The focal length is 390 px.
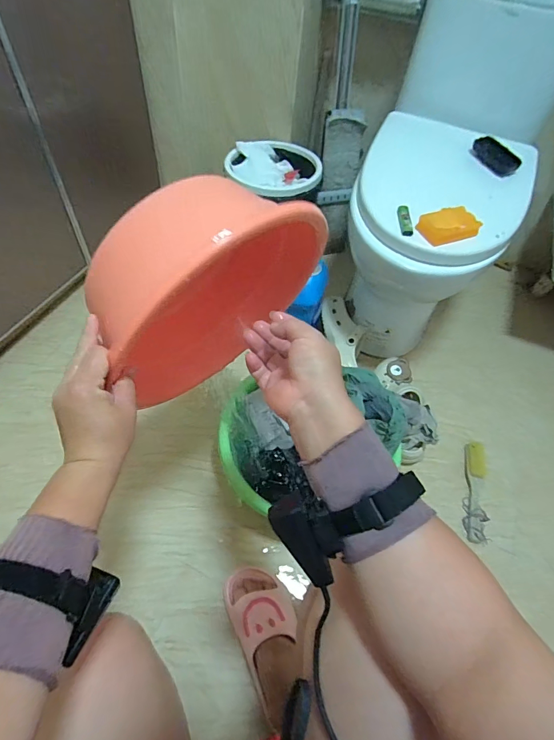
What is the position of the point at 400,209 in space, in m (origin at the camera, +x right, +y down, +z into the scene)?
(0.237, -0.310, 0.746)

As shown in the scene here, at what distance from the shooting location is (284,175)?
1.11 m

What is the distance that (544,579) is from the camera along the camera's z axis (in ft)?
2.47

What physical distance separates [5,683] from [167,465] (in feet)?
2.05

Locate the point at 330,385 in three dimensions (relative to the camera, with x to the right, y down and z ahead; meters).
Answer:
(0.046, 0.013, 0.332)

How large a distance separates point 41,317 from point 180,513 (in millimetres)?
625

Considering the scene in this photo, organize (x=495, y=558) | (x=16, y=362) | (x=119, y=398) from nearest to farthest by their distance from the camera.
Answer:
(x=119, y=398)
(x=495, y=558)
(x=16, y=362)

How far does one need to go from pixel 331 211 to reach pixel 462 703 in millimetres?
1188

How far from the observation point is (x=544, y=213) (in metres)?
1.14

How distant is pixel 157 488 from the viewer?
0.83 metres

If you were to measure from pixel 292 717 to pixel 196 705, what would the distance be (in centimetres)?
35.2

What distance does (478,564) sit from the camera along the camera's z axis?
12.12 inches

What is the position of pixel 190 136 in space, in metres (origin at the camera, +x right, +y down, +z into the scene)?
(-0.258, -0.696, 1.156)

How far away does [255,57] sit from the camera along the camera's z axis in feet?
3.23

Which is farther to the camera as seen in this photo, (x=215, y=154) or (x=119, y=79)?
(x=215, y=154)

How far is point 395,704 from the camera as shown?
31.3 centimetres

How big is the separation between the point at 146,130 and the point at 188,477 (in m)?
0.99

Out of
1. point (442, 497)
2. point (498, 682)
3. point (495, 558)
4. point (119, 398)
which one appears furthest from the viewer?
point (442, 497)

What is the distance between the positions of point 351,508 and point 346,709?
18.7 centimetres

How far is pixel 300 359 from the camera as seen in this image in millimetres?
342

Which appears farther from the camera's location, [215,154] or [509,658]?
[215,154]

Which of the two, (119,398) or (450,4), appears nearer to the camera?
(119,398)

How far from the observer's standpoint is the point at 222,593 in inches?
28.44
